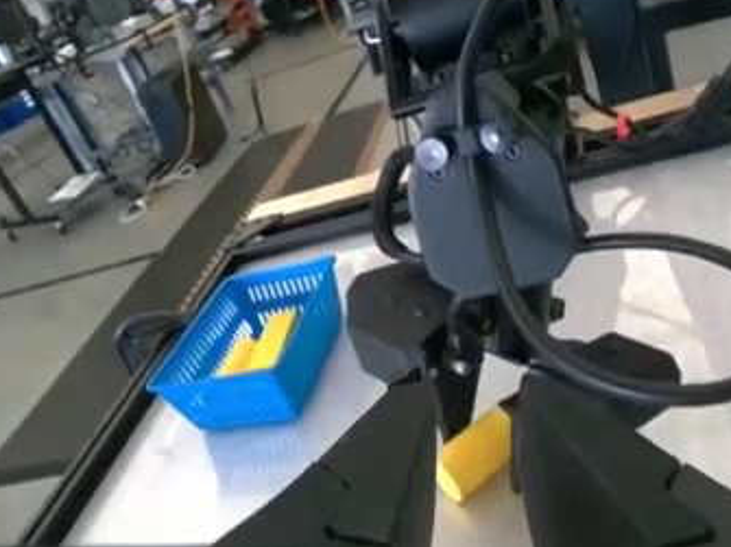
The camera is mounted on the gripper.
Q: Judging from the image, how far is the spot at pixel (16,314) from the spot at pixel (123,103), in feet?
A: approx. 5.6 feet
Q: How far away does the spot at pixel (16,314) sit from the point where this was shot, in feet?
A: approx. 11.2 feet
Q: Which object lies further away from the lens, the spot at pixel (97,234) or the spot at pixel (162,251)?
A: the spot at pixel (97,234)
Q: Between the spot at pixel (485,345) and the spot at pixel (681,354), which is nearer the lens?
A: the spot at pixel (485,345)
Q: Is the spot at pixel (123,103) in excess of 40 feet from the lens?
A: no
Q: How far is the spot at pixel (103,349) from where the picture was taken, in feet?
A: approx. 9.0 feet
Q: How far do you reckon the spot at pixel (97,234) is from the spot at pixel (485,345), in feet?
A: approx. 13.1 feet
